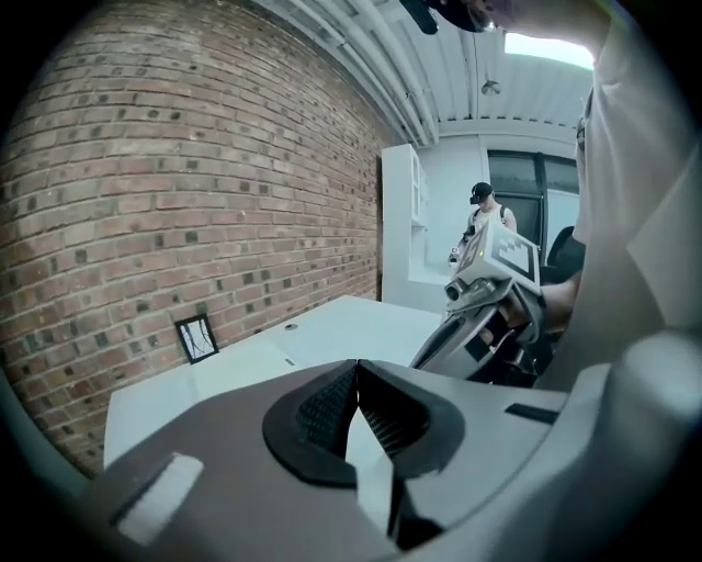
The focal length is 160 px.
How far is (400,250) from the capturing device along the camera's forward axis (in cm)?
136.0

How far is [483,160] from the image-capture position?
59.33 inches

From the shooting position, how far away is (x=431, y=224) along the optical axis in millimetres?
2115

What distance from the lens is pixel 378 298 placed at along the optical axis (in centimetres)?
164.0

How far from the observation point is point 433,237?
2.14 metres

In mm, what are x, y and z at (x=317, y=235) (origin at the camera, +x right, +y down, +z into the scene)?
(-195, -233, 868)

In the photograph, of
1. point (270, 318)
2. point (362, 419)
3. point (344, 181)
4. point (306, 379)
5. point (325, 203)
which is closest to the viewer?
point (306, 379)

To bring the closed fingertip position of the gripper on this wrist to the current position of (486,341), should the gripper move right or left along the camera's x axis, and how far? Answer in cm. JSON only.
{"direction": "right", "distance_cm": 9.9}

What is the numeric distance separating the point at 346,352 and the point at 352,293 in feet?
2.33

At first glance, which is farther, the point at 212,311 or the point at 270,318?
the point at 270,318

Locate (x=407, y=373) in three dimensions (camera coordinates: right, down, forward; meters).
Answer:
(0.030, 0.054, 0.084)

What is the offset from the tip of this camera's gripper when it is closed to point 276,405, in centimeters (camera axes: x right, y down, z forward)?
(-3.8, -0.3, -5.7)

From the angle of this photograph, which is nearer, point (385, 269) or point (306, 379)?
point (306, 379)

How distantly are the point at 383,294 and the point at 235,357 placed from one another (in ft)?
4.29

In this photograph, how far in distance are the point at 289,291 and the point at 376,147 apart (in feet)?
4.81

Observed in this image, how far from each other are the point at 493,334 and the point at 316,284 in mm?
856

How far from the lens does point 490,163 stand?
1462 mm

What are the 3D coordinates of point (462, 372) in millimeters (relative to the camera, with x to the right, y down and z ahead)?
(84, 73, 105)

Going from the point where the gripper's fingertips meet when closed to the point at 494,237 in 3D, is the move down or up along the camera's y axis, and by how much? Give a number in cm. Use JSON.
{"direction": "up", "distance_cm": 9.2}

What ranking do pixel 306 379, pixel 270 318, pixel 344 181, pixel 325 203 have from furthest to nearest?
pixel 344 181, pixel 325 203, pixel 270 318, pixel 306 379

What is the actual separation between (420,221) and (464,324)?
162.3 centimetres

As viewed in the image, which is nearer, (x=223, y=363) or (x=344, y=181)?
(x=223, y=363)

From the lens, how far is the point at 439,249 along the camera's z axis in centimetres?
212.8

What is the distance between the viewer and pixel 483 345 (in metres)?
0.11

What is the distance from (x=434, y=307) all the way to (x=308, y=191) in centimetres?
126.2

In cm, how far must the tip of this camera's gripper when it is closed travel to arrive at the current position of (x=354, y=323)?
63.0

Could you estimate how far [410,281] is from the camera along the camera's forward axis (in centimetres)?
137.0
